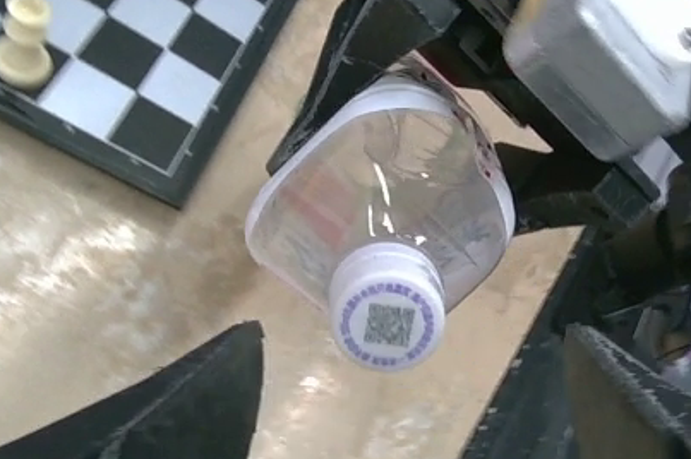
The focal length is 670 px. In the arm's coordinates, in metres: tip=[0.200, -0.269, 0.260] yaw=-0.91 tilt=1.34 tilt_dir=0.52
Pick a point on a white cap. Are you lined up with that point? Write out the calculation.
White cap: at (386, 297)
Where the gripper would land if lowered vertically: (360, 363)
Offset right in the image ≈ 0.001 m
Offset up in the image ≈ 0.014 m
Image right, in the arm's axes = (cos(yaw), sin(yaw)) = (cos(-0.91), sin(-0.91)) = (0.614, -0.790)
Image up, in the arm's axes = (-sin(yaw), cos(yaw)) = (0.790, 0.614)
Move = offset right × image right + offset up × image up = 0.001 × (0.614, -0.790) + 0.014 × (0.790, 0.614) = (0.012, 0.008) m
Goal = tip + move = (0.200, -0.269) + (0.012, 0.008) = (0.212, -0.261) m
Length of the move = √(0.012² + 0.008²) = 0.014 m
Lined up (within 0.02 m)? 0.014 < 0.02, so yes
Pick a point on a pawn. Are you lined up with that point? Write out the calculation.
Pawn: at (19, 57)
Where the gripper would land if lowered vertically: (360, 363)
Offset right in the image ≈ -0.115 m
Offset up in the image ≈ 0.175 m
Image right, in the arm's axes = (cos(yaw), sin(yaw)) = (cos(-0.91), sin(-0.91)) = (0.614, -0.790)
Image up, in the arm's axes = (-sin(yaw), cos(yaw)) = (0.790, 0.614)
Move = offset right × image right + offset up × image up = -0.115 × (0.614, -0.790) + 0.175 × (0.790, 0.614) = (0.068, 0.198) m
Goal = tip + move = (0.200, -0.269) + (0.068, 0.198) = (0.268, -0.071) m
Length of the move = √(0.068² + 0.198²) = 0.209 m
Lined up (within 0.02 m)? 0.209 ≥ 0.02, so no
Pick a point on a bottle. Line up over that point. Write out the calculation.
Bottle: at (386, 220)
Where the gripper would land if lowered vertically: (360, 363)
Offset right in the image ≈ 0.010 m
Offset up in the image ≈ 0.047 m
Image right, in the arm's axes = (cos(yaw), sin(yaw)) = (cos(-0.91), sin(-0.91)) = (0.614, -0.790)
Image up, in the arm's axes = (-sin(yaw), cos(yaw)) = (0.790, 0.614)
Move = offset right × image right + offset up × image up = 0.010 × (0.614, -0.790) + 0.047 × (0.790, 0.614) = (0.043, 0.021) m
Goal = tip + move = (0.200, -0.269) + (0.043, 0.021) = (0.243, -0.248) m
Length of the move = √(0.043² + 0.021²) = 0.048 m
Lined up already (within 0.02 m)? 0.048 ≥ 0.02, so no
